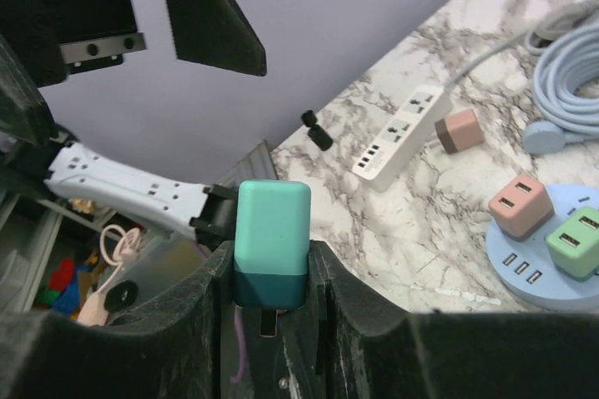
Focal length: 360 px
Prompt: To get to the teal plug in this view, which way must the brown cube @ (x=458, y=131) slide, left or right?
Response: left

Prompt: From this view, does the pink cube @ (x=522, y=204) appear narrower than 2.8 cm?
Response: No

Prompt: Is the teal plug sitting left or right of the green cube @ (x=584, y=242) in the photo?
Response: left

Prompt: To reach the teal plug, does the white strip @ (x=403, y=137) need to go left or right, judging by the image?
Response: left

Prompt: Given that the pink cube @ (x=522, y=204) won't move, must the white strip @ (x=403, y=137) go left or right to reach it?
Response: right

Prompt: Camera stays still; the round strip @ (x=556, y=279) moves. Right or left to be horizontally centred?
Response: left

